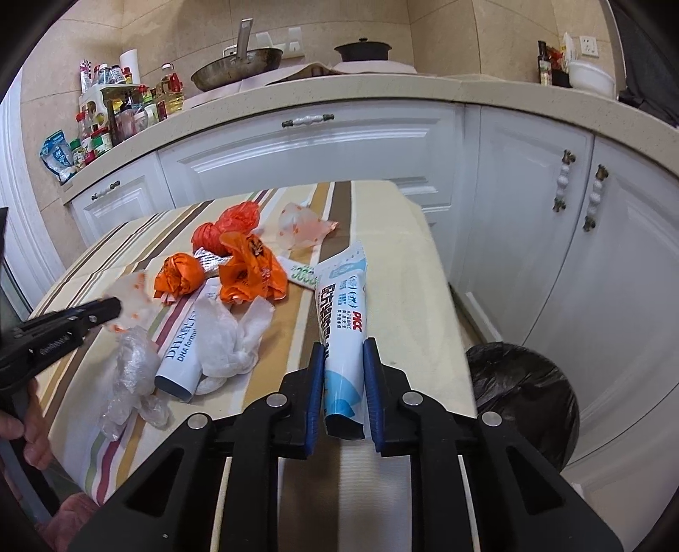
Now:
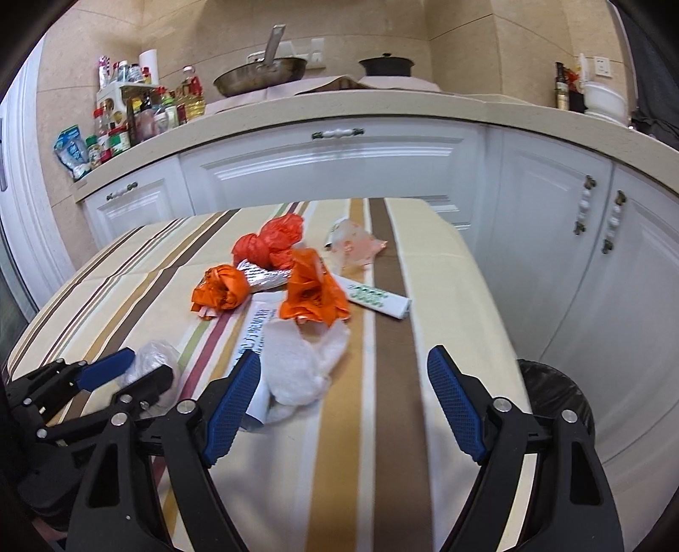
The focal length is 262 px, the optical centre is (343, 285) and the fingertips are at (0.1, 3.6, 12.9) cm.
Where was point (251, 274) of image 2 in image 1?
[206, 261]
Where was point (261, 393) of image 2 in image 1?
[192, 366]
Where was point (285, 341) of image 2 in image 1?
[206, 318]
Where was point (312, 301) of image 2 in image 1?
[244, 282]
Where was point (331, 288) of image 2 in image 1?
[259, 269]
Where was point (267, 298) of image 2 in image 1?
[217, 282]
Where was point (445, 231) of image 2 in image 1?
[406, 210]
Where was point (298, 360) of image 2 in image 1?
[215, 334]
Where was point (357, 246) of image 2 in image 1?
[303, 228]
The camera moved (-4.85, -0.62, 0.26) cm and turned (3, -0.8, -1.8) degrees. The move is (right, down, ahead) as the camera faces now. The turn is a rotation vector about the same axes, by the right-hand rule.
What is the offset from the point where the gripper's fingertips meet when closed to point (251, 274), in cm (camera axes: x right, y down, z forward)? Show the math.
Match in image 1: (206, 261)
Lens distortion: too large to triangulate
Depth ≈ 24.6 cm
Right of the camera ≈ -9.1 cm
Down from the camera ≈ -1.1 cm
From the fingertips = (right, down, depth) - fingertips = (-9.1, -1.1, 24.6) - (0.1, 3.6, 12.9) = (-9.2, -4.7, 11.7) cm
Between the fingers? no
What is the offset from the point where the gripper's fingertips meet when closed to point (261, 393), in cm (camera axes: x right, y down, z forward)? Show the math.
Match in image 1: (192, 366)
Lens distortion: too large to triangulate
Depth ≈ 13.5 cm
Right of the camera ≈ -4.7 cm
Down from the camera ≈ 6.2 cm
From the fingertips = (right, down, depth) - fingertips = (-4.7, 6.2, 13.5) - (0.1, 3.6, 12.9) = (-4.8, 2.6, 0.6) cm
Between the fingers? no
